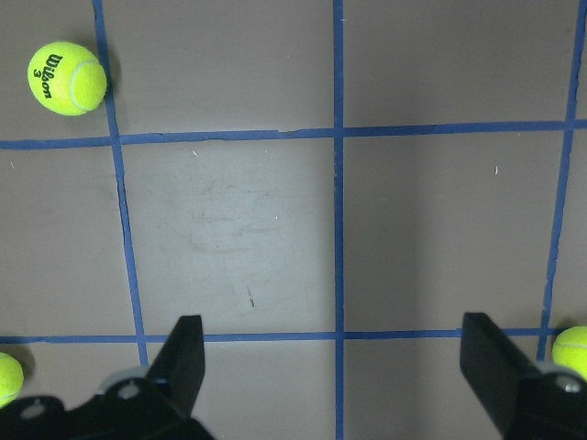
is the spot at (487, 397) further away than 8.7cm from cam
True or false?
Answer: True
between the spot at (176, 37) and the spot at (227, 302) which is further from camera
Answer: Looks like the spot at (227, 302).
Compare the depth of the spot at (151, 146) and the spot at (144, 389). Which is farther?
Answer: the spot at (151, 146)
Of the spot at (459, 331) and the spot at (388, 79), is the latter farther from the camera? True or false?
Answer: False
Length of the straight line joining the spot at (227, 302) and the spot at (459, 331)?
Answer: Close to 27.7cm.
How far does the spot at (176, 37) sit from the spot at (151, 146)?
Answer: 11.4cm or so.
